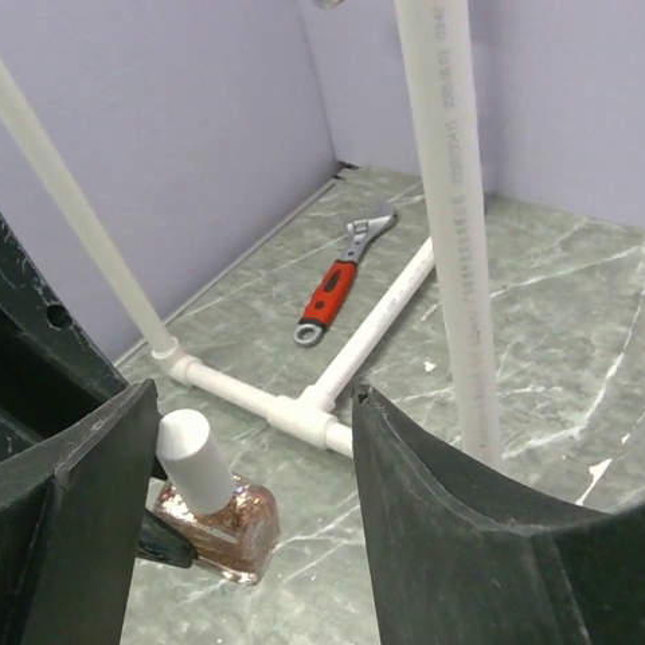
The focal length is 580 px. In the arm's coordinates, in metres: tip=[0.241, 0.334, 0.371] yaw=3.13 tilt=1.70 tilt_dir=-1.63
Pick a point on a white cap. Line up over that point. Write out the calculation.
White cap: at (188, 453)
Going straight down, the gripper lands: below the picture
Offset right in the picture ≈ -0.017 m
Offset up in the picture ≈ -0.011 m, ignoring height (the point only appears above the landing spot because of the viewpoint)
Picture right, in the arm's axes = (cos(yaw), sin(yaw)) = (cos(3.13), sin(3.13)) = (-1.000, 0.012)
Picture up, in the arm's axes = (-sin(yaw), cos(yaw)) = (-0.012, -1.000)
Move = offset right * picture right + offset up * picture up = -0.017 * (-1.000, 0.012) + (-0.011) * (-0.012, -1.000) = (0.017, 0.011) m
New position = tip + move = (0.241, 0.334) + (0.017, 0.011) = (0.258, 0.345) m
Distance to move = sqrt(0.017^2 + 0.011^2) = 0.02025 m
Lined up already (within 0.02 m)? 0.02025 >= 0.02, so no
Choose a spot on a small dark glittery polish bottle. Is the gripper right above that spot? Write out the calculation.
Small dark glittery polish bottle: at (221, 509)
Going straight down, the gripper lands: below the picture
Offset right in the picture ≈ -0.020 m
Offset up in the picture ≈ -0.010 m, ignoring height (the point only appears above the landing spot because of the viewpoint)
Picture right, in the arm's axes = (cos(yaw), sin(yaw)) = (cos(3.13), sin(3.13)) = (-1.000, 0.012)
Picture up, in the arm's axes = (-sin(yaw), cos(yaw)) = (-0.012, -1.000)
Move = offset right * picture right + offset up * picture up = -0.020 * (-1.000, 0.012) + (-0.010) * (-0.012, -1.000) = (0.020, 0.010) m
New position = tip + move = (0.241, 0.334) + (0.020, 0.010) = (0.261, 0.344) m
Distance to move = sqrt(0.020^2 + 0.010^2) = 0.022 m
Lined up (within 0.02 m)? 0.022 >= 0.02, so no
